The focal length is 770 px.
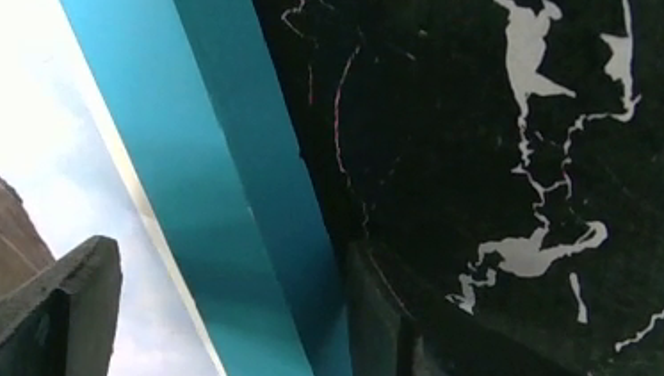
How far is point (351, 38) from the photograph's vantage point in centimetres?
12.5

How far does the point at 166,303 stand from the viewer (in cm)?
17.7

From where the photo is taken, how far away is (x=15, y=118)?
6.26 inches

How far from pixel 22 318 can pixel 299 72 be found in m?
0.06

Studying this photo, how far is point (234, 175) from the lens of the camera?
0.396ft

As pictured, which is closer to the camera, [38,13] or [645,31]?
[645,31]

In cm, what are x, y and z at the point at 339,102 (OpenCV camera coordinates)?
(0.1, -1.5, 13.4)

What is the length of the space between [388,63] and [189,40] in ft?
0.11

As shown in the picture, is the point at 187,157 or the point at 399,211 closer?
the point at 187,157

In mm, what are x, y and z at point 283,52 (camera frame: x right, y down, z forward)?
(-9, -23, 132)

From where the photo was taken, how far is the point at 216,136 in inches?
4.60

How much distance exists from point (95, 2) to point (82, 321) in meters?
0.05

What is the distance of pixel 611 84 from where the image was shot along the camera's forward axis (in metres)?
0.12

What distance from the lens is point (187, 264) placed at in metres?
0.14

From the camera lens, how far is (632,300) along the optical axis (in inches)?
5.38

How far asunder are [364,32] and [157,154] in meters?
0.04

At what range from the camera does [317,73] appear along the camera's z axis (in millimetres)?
132

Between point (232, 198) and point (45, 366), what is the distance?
0.04 meters

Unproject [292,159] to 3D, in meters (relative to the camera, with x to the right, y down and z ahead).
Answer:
(-0.007, -0.005, 0.129)

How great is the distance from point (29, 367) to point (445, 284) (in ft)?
0.27
